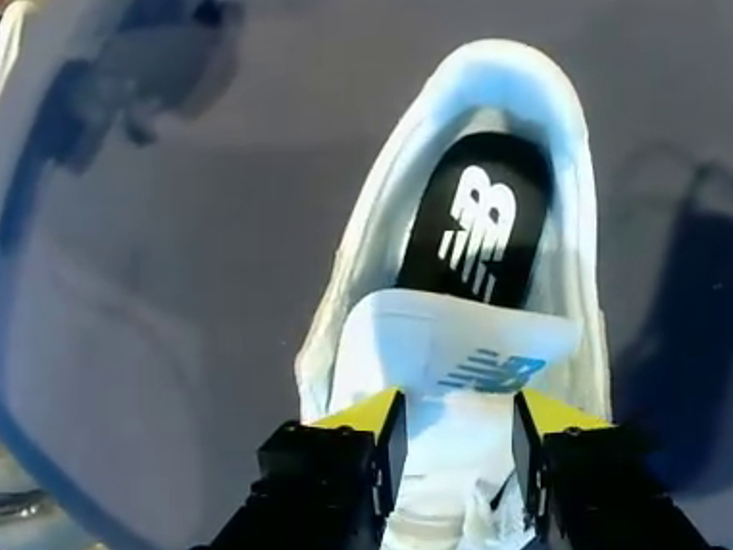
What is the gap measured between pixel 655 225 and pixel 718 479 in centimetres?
18.2

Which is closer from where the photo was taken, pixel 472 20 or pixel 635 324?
pixel 635 324

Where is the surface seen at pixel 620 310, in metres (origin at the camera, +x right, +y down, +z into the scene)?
(0.138, 0.022, 0.192)

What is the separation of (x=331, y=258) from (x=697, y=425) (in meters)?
0.247

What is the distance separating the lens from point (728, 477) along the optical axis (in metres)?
0.163

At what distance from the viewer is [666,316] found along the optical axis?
18.4 cm

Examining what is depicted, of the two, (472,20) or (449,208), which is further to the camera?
(472,20)

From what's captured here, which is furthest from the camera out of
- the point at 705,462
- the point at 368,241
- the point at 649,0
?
the point at 649,0

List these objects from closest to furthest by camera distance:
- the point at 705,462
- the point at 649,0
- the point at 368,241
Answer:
the point at 368,241 < the point at 705,462 < the point at 649,0

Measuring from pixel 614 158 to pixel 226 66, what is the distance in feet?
0.909

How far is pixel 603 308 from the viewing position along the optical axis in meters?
0.194

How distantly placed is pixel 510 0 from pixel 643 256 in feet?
0.632

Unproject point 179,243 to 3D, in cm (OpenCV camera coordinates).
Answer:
(-13.1, -1.9, 25.9)

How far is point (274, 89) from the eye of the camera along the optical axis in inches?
9.86

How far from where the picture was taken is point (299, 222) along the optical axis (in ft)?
0.782

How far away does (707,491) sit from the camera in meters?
0.166

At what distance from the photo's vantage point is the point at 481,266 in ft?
0.474

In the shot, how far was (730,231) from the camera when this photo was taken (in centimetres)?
17.5

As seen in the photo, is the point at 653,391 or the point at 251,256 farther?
the point at 251,256

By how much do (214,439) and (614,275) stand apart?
0.271 meters

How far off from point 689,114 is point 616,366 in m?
0.172

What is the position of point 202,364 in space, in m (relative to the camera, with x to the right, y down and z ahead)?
(-0.110, 0.059, 0.250)

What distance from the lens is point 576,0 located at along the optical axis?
0.205 m
